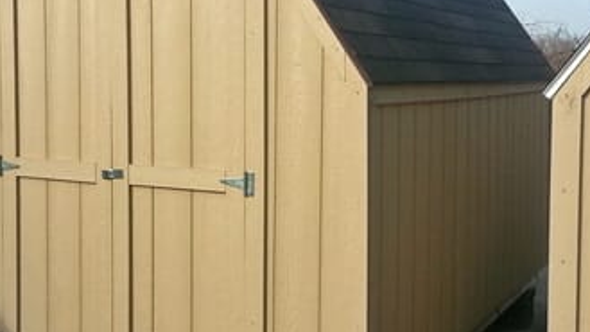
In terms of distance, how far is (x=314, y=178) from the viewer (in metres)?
4.56

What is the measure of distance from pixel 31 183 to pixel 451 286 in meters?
2.52

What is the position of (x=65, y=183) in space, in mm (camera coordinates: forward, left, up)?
(5351, 1285, -100)

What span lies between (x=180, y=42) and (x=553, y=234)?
209cm

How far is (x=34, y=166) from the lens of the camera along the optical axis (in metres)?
5.42

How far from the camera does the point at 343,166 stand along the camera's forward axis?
14.7 feet

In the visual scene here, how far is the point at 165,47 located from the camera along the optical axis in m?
4.92

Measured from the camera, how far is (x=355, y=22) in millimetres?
4745

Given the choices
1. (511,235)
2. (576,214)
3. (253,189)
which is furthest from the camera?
(511,235)

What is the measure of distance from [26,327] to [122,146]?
1316mm

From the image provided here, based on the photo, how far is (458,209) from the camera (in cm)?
579

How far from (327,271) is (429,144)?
108 centimetres

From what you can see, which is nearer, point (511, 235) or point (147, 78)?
point (147, 78)

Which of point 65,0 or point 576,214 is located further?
point 65,0

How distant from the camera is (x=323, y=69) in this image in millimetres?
4489

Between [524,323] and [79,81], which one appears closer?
[79,81]

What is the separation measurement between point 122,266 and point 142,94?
933 mm

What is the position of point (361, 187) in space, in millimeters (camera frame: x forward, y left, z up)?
(4435, -304, -99)

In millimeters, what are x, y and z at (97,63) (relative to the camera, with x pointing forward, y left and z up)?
(5146, 1063, 551)

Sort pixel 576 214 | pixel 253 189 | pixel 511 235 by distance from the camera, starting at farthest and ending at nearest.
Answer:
pixel 511 235 > pixel 253 189 > pixel 576 214

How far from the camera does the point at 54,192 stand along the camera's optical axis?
540 cm

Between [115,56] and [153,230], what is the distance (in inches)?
37.1

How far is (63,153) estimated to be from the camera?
534 centimetres
